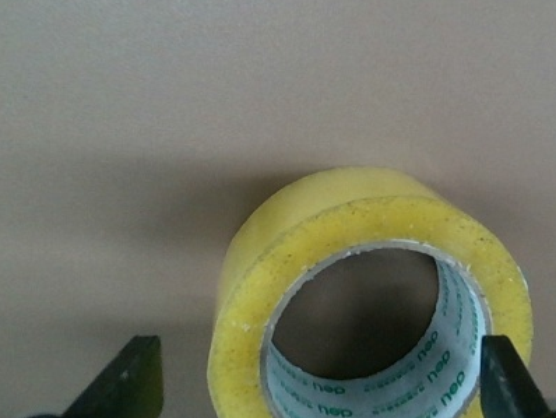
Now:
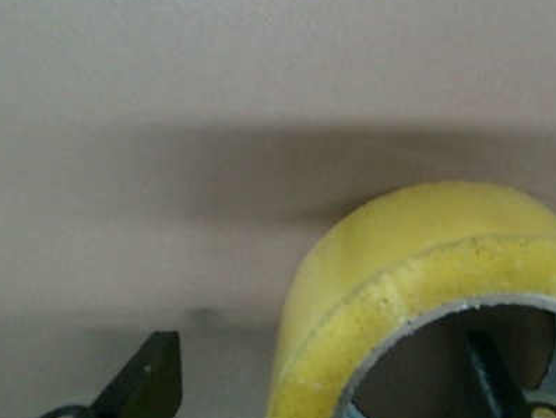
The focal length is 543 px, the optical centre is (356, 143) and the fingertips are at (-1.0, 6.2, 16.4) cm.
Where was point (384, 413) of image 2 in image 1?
[308, 354]
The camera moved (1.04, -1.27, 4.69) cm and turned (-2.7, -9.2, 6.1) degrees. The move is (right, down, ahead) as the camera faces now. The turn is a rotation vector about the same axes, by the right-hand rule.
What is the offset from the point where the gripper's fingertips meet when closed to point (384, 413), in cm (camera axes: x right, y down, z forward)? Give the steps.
Same point in image 1: (308, 354)
Lens distortion: small
Corrected for the turn = (308, 354) rotated by (2.7, 9.2, -6.1) degrees = (416, 325)
Shift in y = 325 − 413 = -88 px
Pixels from centre = 325 − 143 = 182 px
Depth = (focal length × move down − pixels from centre × move ahead) ÷ shift = (543 × (-1.27) − 182 × 4.69) ÷ (-88) = (-689.61 − 853.58) ÷ (-88) = -1543.19 ÷ (-88) = 17.5 cm
Right of the camera = (x − centre x) × depth ÷ focal length = (384 − 356) × 17.5 ÷ 543 = 0.9 cm
Down from the camera = (y − centre y) × depth ÷ focal length = (413 − 143) × 17.5 ÷ 543 = 8.7 cm
From the fingertips = (right, down, depth) − fingertips = (0.9, 8.7, 17.5) − (-1.0, 6.2, 16.4) = (1.9, 2.5, 1.1) cm
If I closed now, would that point be between the fingertips? no
